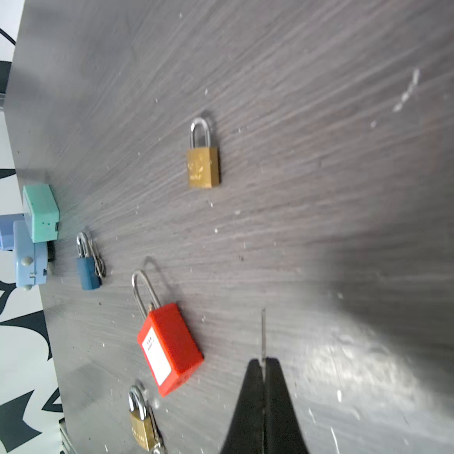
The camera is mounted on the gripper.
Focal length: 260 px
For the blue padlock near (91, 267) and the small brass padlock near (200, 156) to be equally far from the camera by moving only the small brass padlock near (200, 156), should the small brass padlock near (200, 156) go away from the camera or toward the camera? Away from the camera
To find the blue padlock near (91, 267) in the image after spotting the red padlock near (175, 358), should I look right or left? Left
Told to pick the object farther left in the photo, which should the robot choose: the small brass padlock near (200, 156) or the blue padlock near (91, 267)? The blue padlock
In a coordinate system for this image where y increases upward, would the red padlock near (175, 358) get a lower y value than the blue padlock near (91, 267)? Yes
